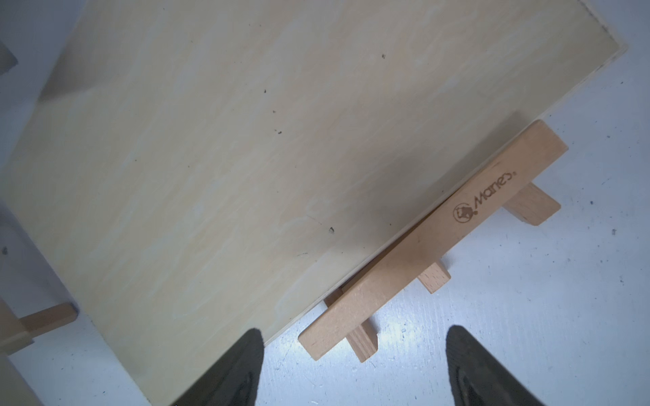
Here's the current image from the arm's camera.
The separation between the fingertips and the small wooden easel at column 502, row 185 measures 10.7 cm.
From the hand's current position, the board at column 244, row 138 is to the left.
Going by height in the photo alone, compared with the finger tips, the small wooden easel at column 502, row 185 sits higher.
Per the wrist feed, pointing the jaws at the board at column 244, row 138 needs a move up.
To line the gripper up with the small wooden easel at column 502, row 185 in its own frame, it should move 8.2 cm right and 4.5 cm up.
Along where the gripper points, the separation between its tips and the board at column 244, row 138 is 11.8 cm.
